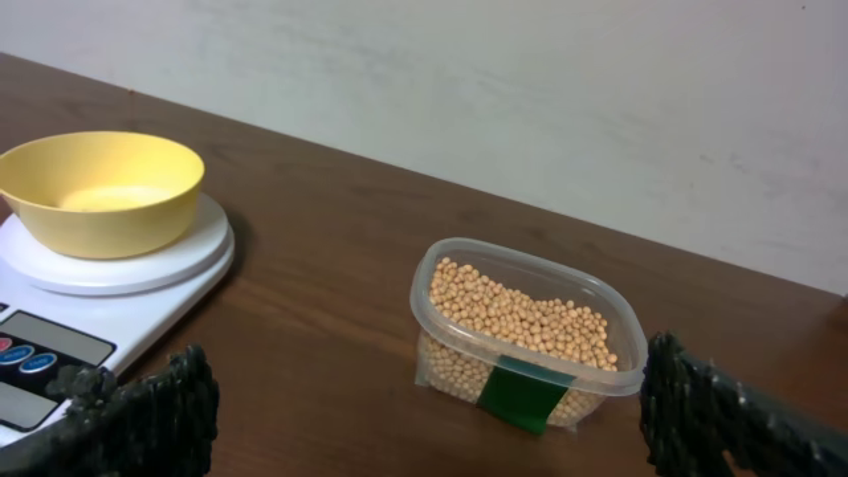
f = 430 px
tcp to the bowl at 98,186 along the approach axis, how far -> 9.6 inches from the fingertips.
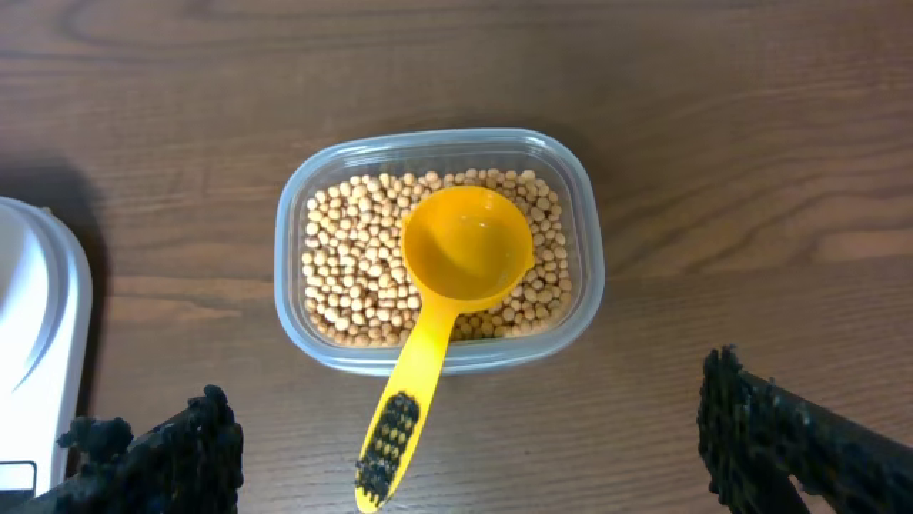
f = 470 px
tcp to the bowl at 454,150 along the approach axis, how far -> 6.9 inches from the fingertips.
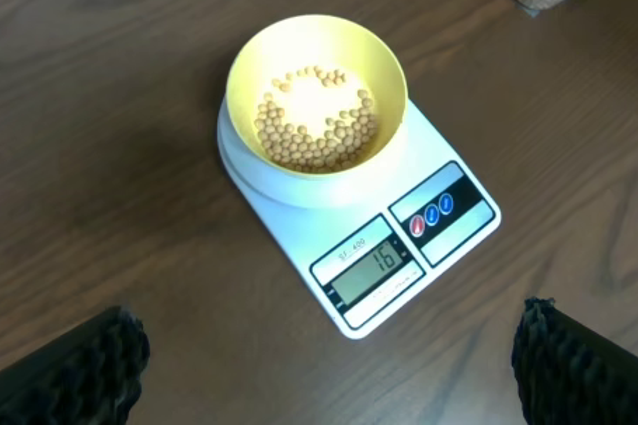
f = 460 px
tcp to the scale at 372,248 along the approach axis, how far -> 8.0 inches from the fingertips.
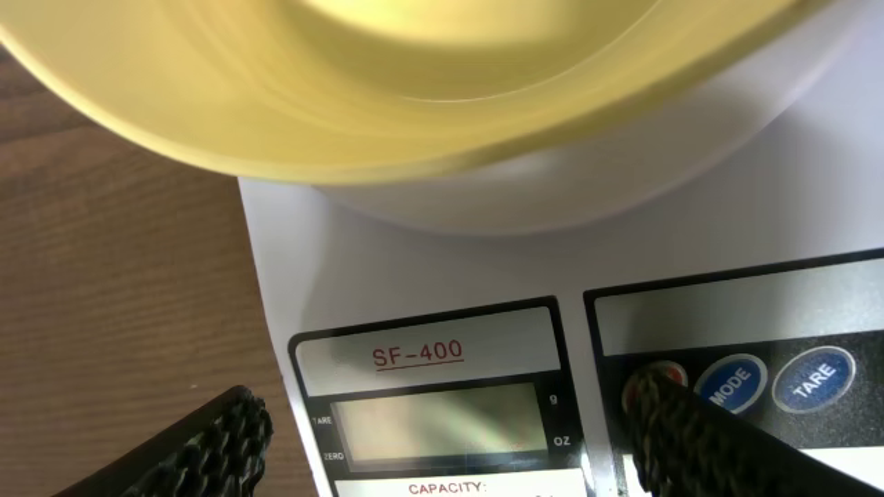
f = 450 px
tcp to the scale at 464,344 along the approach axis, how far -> 0.5 inches from the fingertips.
